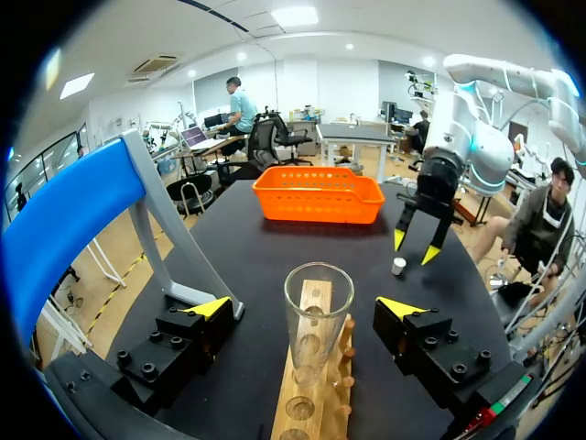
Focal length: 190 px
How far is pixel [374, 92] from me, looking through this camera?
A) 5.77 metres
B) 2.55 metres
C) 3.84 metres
C) 3.84 metres

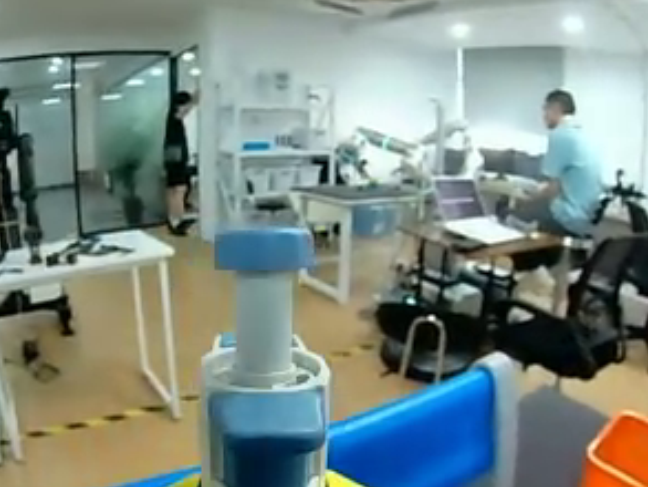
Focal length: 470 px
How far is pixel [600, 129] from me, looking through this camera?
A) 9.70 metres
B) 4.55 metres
B) 4.55 metres

